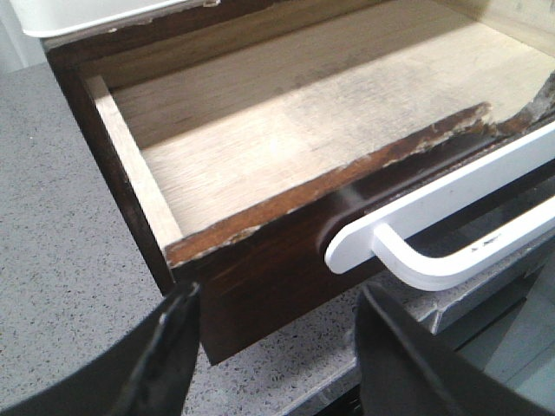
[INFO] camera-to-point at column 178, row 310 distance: 9.3cm
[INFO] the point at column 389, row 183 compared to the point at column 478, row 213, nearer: the point at column 389, row 183
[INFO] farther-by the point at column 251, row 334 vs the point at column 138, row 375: 10.8cm
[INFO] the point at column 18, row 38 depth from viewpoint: 61.6cm
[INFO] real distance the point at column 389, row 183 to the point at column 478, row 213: 7.9cm
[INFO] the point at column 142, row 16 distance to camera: 21.0cm
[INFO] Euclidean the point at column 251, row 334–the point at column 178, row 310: 9.2cm
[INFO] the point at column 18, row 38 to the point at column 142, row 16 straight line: 52.5cm
